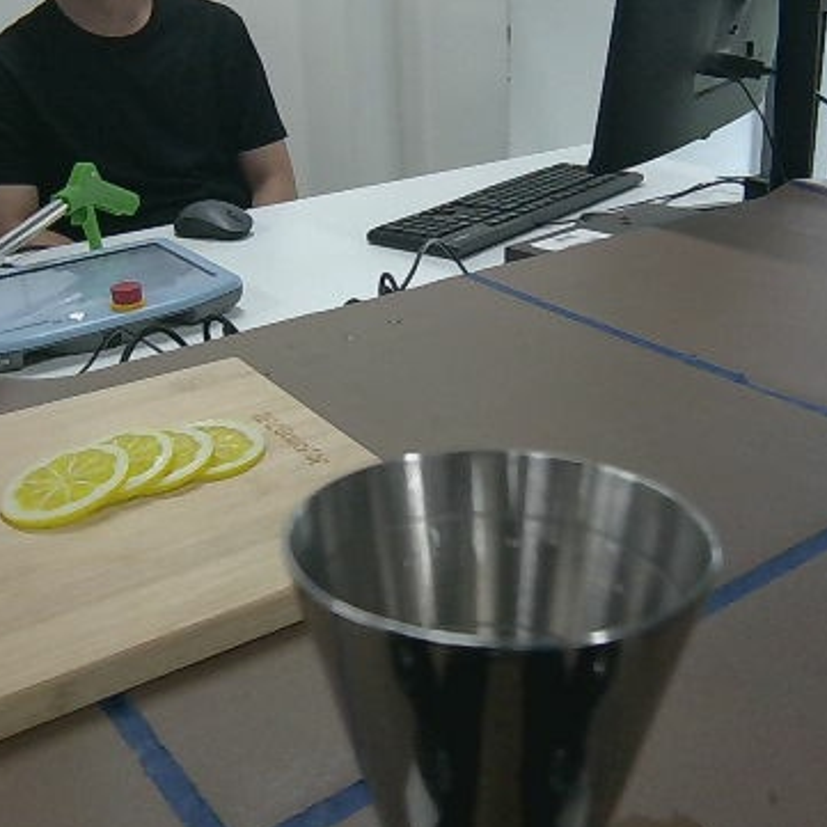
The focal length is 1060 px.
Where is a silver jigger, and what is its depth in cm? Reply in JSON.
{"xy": [502, 601], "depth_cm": 14.5}
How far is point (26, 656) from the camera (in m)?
0.38
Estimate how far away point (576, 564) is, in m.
0.14
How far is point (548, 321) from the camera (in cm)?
72.7
